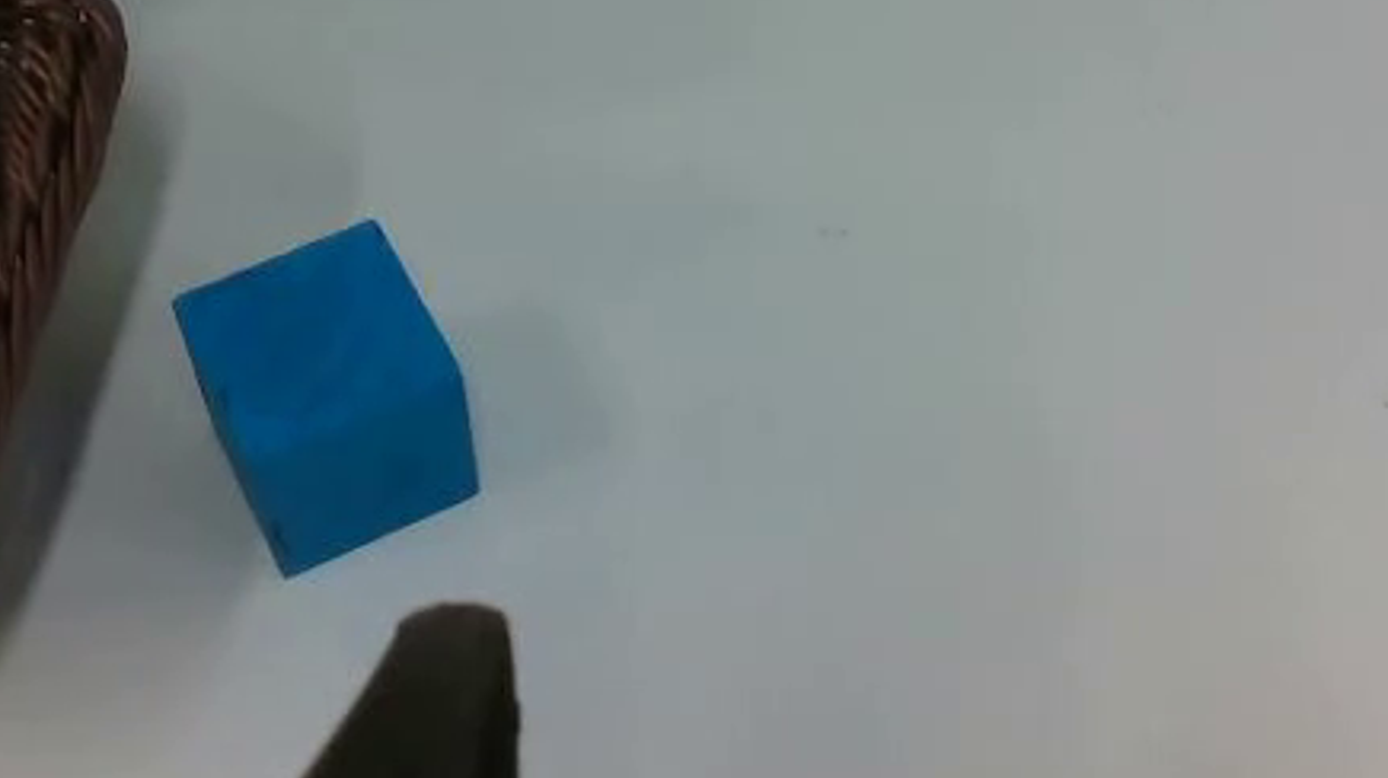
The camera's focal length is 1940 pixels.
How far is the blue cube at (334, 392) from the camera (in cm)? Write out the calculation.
Actual size ≈ 6.5 cm
Opposite edges: (278, 260), (392, 527)
Size in the image = √((392 - 278)² + (527 - 260)²) = 290 px
Depth = focal length · actual size / size in the image = 1940 · 6.5 / 290 = 43.5 cm
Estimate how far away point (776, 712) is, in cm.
41.3
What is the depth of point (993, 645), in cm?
42.2
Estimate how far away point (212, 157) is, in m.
0.517
